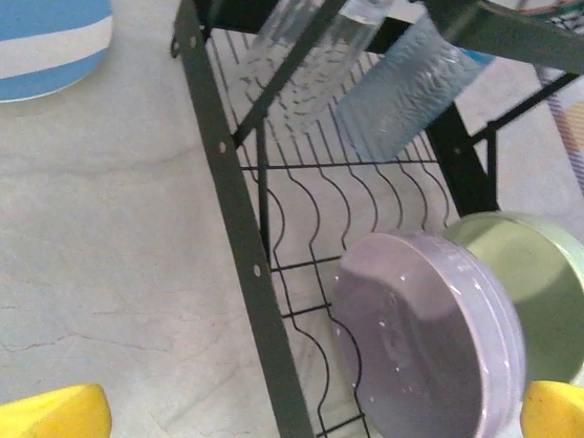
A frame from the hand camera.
If the blue-and-white striped plate at pixel <41, 37> were slid sideways to the farther side edge of the photo, which edge would it reach, left or right?

Right

To keep the part of the lavender bowl at pixel <428, 358> in the shot while discarding one half, left or right, which half goes?

Left

